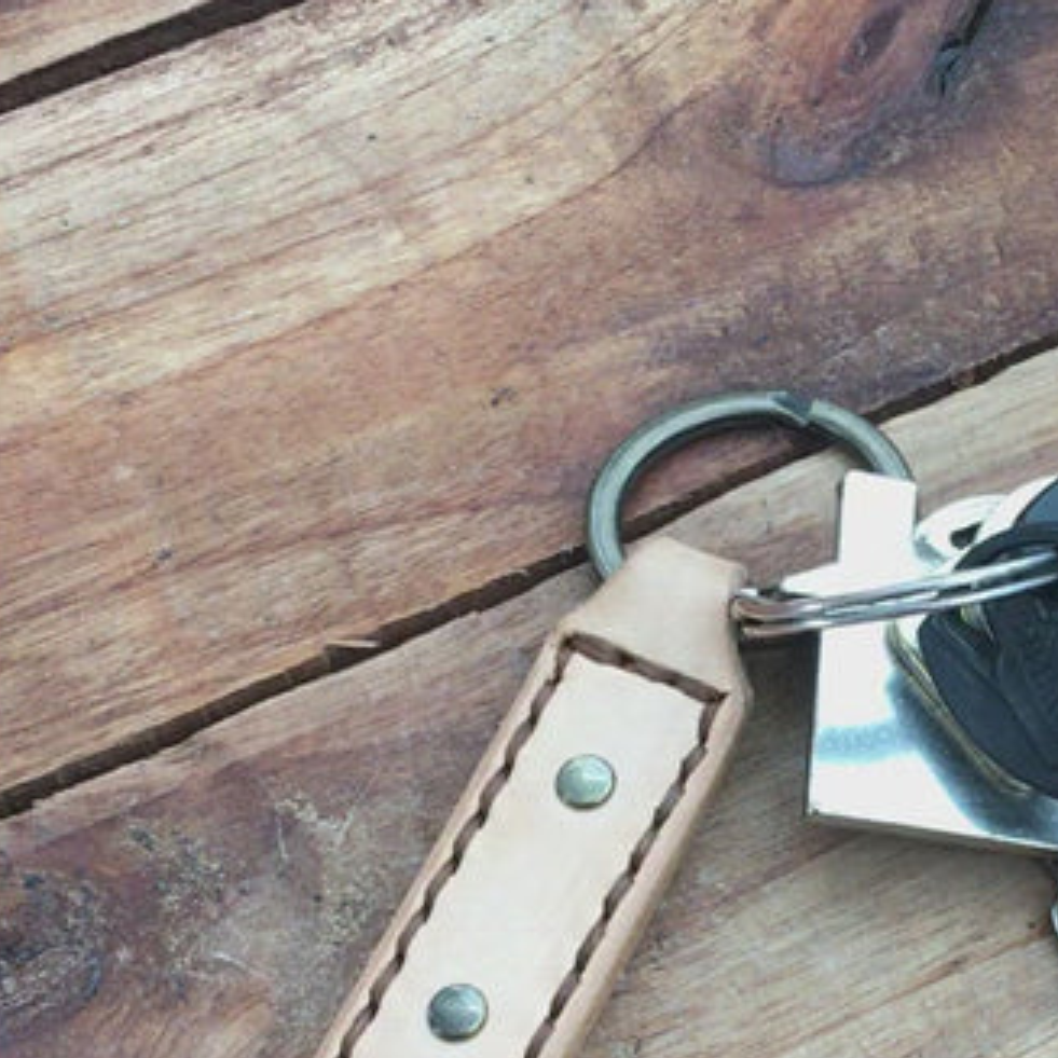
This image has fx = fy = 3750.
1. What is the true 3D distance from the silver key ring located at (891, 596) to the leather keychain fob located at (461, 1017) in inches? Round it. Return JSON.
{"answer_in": 2}
